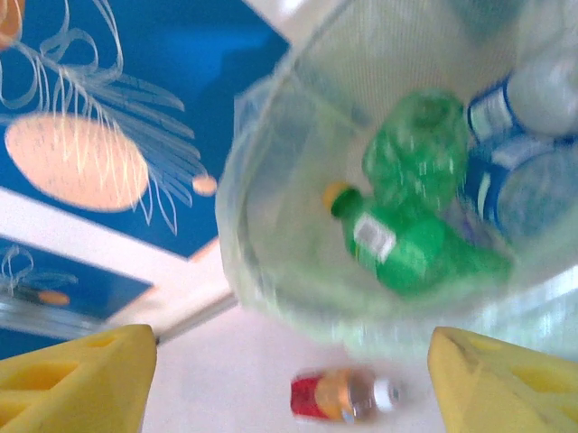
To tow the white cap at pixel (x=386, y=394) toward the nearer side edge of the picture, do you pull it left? No
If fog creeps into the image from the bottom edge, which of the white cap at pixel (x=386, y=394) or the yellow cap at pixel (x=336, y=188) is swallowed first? The white cap
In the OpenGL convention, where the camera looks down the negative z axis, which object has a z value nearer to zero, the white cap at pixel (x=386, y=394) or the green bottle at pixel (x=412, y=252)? The green bottle
